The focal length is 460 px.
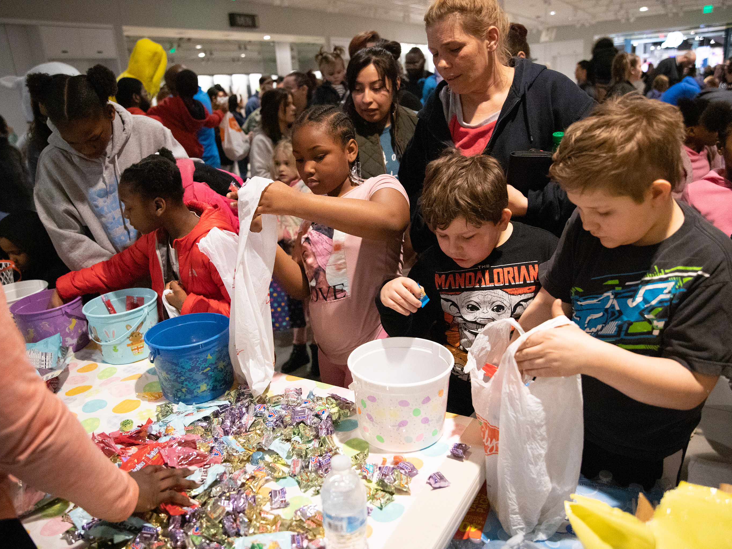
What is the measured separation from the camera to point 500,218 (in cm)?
134

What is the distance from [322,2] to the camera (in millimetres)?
11262

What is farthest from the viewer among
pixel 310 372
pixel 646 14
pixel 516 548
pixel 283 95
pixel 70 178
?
pixel 646 14

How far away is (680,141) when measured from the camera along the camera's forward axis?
3.15 feet

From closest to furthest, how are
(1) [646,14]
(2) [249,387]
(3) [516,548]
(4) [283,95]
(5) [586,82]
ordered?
(3) [516,548], (2) [249,387], (4) [283,95], (5) [586,82], (1) [646,14]

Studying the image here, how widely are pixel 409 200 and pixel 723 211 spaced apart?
1447mm

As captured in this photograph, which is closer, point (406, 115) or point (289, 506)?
point (289, 506)

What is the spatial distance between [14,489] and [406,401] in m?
0.82

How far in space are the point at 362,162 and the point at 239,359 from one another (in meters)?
1.33

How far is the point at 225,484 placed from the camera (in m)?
1.02

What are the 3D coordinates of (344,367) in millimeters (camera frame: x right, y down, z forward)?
(-83, 354, 1768)

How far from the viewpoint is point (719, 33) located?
15.1 metres

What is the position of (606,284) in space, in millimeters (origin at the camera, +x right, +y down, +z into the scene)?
(542, 23, 1062)

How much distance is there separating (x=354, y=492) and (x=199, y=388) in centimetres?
69

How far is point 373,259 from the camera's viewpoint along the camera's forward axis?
62.7 inches

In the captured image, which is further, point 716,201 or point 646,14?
point 646,14

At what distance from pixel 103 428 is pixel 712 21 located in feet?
67.5

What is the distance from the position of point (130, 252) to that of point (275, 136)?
2190 mm

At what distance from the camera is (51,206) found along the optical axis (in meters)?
1.96

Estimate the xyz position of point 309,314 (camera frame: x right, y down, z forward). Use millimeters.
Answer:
(-209, 148, 1709)

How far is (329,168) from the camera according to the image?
5.07ft

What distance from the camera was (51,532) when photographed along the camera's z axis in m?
0.96

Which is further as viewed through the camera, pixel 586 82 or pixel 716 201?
pixel 586 82
